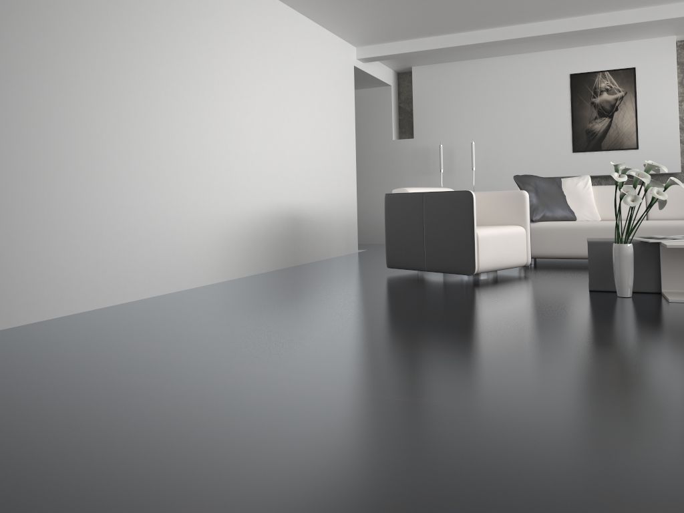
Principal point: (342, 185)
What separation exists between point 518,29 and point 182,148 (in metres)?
4.08

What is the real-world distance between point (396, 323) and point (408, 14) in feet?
13.1

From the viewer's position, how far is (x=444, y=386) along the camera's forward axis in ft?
6.05

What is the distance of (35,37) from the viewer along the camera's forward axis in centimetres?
311

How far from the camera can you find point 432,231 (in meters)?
4.45

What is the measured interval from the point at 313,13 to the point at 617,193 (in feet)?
11.2

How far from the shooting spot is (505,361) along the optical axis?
2.12m

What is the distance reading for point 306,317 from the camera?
302cm

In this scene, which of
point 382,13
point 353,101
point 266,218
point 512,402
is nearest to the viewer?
point 512,402

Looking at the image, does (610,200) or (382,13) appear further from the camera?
(382,13)

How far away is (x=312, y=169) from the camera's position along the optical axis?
6025mm

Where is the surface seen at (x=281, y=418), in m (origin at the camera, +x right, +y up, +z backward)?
(-0.16, -0.63, -1.60)

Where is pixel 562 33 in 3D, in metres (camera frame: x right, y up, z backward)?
(2.37, 1.63, -6.31)

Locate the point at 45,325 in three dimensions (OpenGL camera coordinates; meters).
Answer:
(-1.49, -0.70, -2.96)

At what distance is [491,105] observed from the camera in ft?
25.8

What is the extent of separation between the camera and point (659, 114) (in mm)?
7047

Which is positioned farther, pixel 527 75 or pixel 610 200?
pixel 527 75

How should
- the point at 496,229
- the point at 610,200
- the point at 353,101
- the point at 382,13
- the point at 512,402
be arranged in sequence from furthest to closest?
1. the point at 353,101
2. the point at 382,13
3. the point at 610,200
4. the point at 496,229
5. the point at 512,402

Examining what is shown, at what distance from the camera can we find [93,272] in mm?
3403

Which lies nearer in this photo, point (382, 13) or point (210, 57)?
point (210, 57)

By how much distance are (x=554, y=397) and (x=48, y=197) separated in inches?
105

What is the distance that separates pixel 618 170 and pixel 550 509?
2750 mm

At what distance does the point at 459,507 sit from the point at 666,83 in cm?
719
